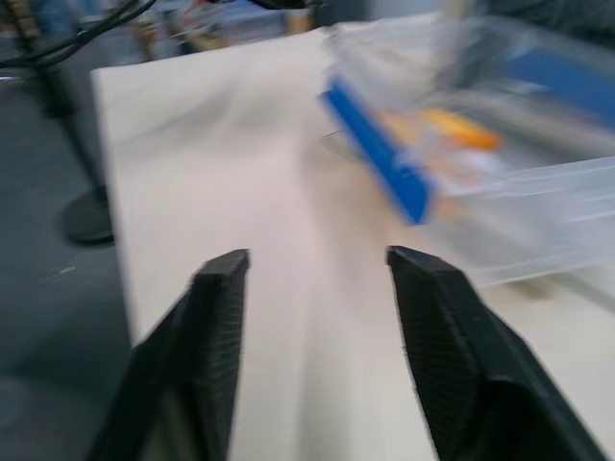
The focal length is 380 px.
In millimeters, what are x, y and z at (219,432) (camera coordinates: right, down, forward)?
(-15, 37, 69)

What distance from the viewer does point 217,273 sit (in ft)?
0.253

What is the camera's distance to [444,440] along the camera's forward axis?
2.72 inches

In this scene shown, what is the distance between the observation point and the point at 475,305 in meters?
0.067

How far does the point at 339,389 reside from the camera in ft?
0.536

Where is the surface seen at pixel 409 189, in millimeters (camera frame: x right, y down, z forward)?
(58, -22, 203)

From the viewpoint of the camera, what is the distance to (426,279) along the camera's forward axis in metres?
0.076

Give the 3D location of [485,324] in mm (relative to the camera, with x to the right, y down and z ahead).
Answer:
(31, 16, 64)

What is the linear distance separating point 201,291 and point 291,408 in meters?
0.110

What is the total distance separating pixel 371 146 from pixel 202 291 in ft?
0.631

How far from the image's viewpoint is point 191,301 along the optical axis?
7.0 centimetres

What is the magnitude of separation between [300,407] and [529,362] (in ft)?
0.389

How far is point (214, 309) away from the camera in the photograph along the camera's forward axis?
2.72 inches

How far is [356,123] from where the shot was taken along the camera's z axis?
0.860ft

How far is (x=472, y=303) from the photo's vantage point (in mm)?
68
